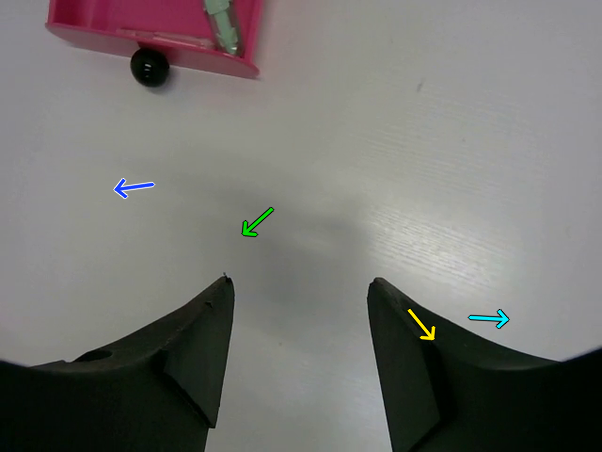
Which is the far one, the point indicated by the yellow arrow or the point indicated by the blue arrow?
The point indicated by the blue arrow
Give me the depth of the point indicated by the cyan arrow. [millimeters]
299 millimeters
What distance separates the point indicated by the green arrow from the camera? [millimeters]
319 millimeters
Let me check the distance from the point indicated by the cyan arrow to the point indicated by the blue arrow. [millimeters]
353 millimeters
